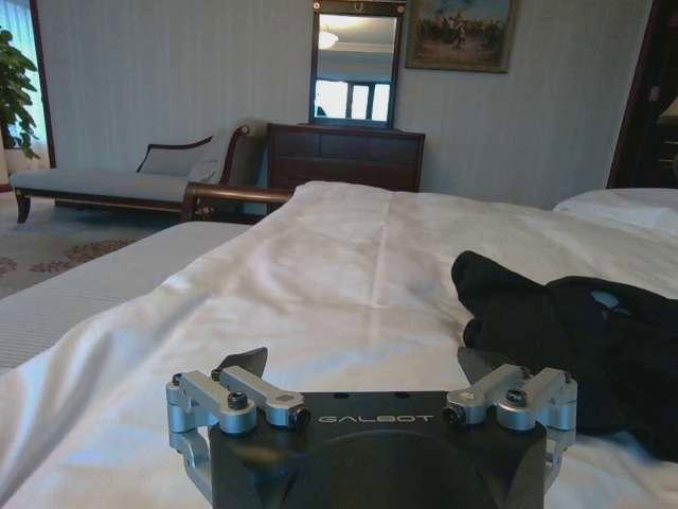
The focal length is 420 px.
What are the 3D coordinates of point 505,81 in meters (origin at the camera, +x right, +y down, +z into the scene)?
(1.304, -1.418, 3.281)

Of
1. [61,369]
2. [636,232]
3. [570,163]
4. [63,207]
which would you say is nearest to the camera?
[61,369]

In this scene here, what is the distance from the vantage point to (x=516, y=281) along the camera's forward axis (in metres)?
0.408

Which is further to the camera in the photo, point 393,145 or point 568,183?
point 568,183

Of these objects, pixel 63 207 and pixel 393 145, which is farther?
pixel 63 207

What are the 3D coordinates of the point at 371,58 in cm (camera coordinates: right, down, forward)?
(24.3, -159.9, 329.9)

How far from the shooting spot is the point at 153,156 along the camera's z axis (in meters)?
3.614

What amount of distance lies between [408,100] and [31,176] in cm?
297.6

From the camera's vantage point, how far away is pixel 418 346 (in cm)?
38.3

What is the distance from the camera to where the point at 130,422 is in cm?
29.1

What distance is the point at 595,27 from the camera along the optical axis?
312.2cm

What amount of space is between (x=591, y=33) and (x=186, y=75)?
10.553ft

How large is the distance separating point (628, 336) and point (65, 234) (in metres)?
3.448

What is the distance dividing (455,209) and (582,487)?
3.382 ft

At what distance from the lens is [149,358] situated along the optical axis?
1.198ft

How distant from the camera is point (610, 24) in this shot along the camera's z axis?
3109mm

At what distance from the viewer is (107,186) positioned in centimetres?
309.0

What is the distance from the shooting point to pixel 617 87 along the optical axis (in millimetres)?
3213

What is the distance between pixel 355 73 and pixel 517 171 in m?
1.550

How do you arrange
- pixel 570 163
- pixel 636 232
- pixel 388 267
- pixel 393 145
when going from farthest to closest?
pixel 570 163 → pixel 393 145 → pixel 636 232 → pixel 388 267

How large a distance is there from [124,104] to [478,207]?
11.374ft

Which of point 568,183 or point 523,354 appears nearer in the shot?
point 523,354

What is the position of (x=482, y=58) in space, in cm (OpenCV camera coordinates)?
(110.9, -157.8, 324.7)
